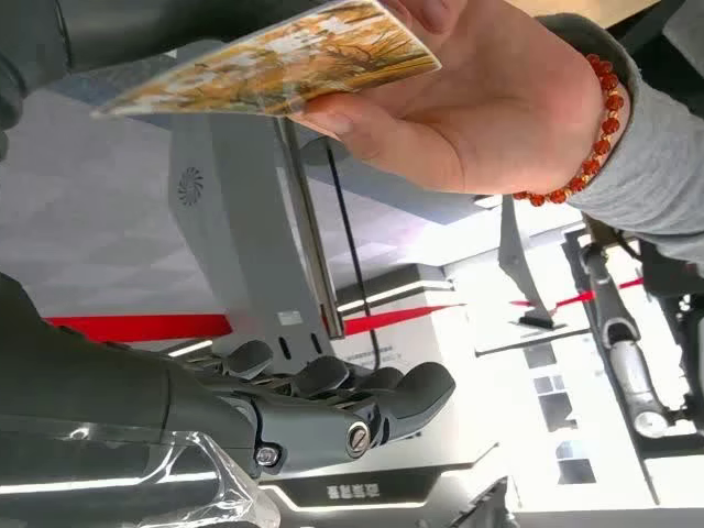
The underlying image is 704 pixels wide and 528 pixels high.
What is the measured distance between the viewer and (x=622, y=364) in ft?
5.407

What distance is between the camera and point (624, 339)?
5.422 ft

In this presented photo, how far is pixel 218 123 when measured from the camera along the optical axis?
3.569 feet

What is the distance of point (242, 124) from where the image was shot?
1143 mm

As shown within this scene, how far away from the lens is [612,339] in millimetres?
1672

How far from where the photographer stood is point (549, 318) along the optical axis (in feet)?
10.765

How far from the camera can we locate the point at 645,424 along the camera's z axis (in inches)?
62.22
